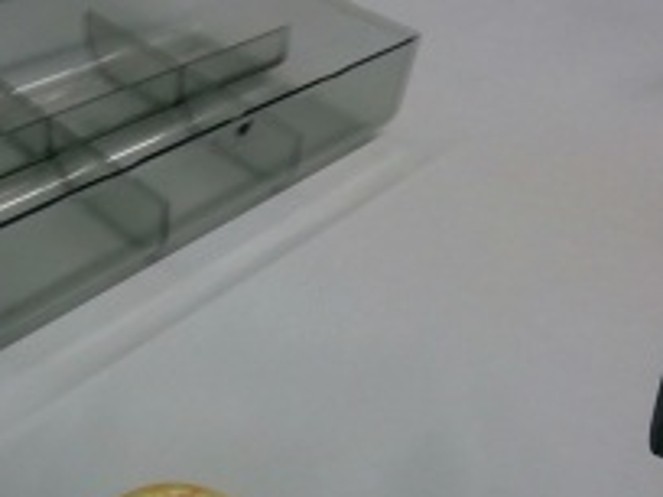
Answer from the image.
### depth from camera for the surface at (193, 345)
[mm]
Around 201 millimetres

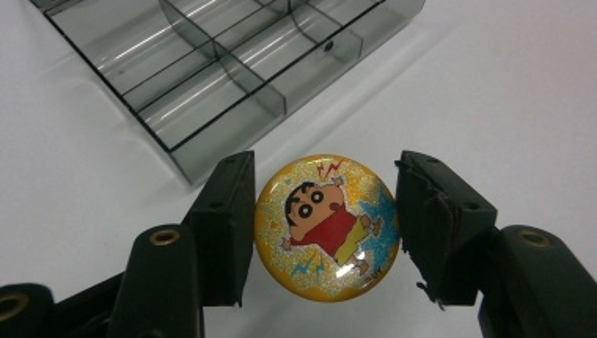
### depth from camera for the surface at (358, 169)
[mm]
Around 95 millimetres

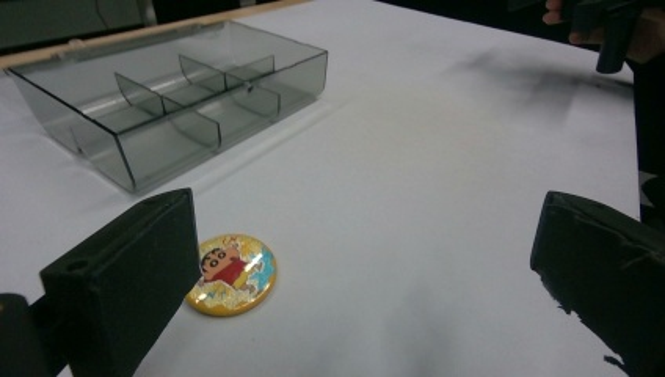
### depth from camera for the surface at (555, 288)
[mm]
Around 76 millimetres

